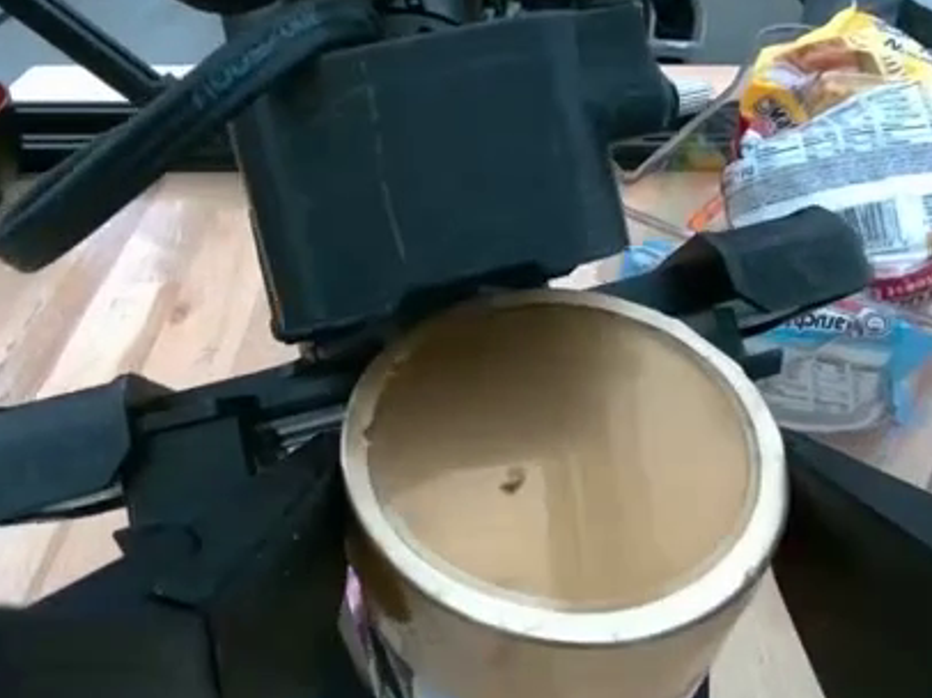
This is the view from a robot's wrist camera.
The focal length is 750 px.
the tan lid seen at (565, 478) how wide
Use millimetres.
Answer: approximately 55 millimetres
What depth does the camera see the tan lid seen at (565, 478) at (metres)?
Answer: approximately 0.103 metres
